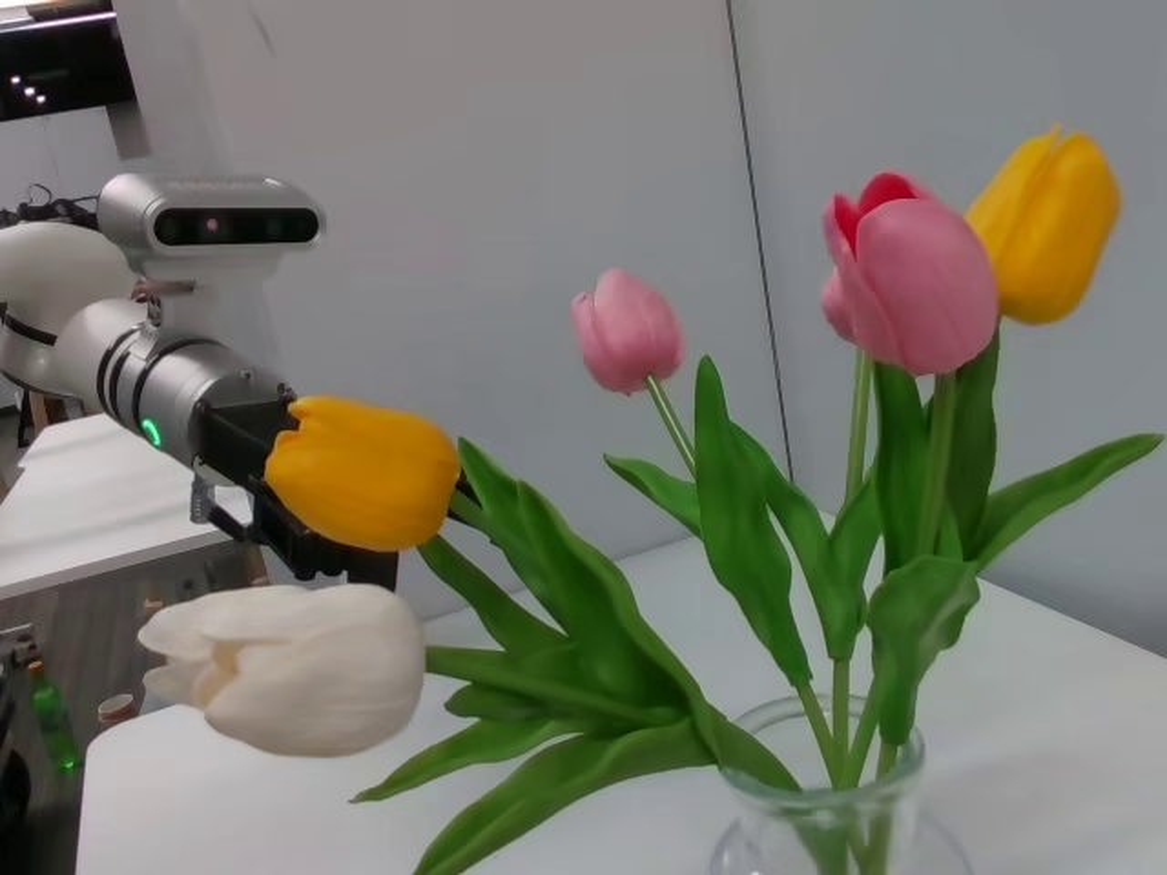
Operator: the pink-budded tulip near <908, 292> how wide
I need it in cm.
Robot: 3.3 cm
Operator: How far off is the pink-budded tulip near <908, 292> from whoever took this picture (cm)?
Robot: 24.3 cm
